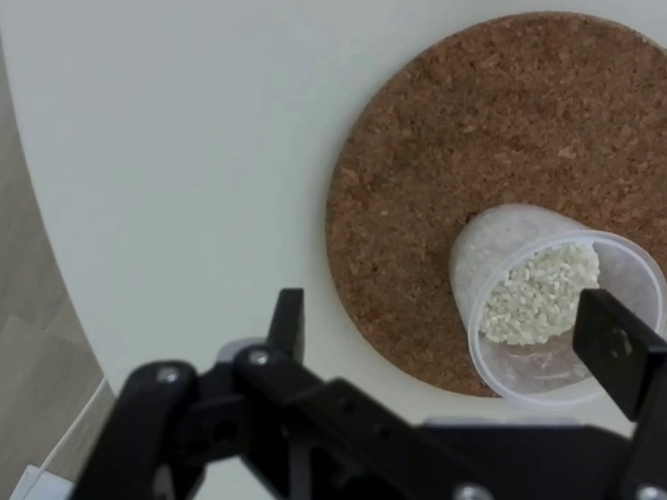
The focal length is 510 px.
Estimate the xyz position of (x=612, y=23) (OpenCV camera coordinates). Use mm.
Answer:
(115, -94, 209)

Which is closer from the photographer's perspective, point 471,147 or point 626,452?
point 626,452

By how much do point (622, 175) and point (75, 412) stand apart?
1.227 metres

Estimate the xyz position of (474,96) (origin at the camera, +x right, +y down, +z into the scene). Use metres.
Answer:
(0.060, -0.066, 0.217)

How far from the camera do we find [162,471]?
0.271 feet

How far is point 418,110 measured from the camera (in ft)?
0.717

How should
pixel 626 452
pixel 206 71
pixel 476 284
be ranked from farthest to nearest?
pixel 206 71 → pixel 476 284 → pixel 626 452

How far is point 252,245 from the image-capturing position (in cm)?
24.5

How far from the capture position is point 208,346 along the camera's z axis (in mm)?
263

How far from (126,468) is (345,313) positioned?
0.591 feet

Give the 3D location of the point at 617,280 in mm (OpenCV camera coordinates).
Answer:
(119, 13, 212)

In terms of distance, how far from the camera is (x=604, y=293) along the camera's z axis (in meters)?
0.147

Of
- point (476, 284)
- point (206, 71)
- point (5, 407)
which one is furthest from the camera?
point (5, 407)

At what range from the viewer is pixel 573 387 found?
0.667 feet

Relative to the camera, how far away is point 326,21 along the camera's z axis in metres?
0.213

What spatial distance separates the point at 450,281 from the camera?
23.4 centimetres

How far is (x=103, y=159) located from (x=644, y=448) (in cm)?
22.6

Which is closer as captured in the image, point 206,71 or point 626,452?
point 626,452

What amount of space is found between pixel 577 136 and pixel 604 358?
0.391 feet

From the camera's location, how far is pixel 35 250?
3.346 feet

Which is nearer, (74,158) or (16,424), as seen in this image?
(74,158)

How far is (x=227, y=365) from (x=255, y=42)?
150mm

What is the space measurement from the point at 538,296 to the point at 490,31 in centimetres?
11.2
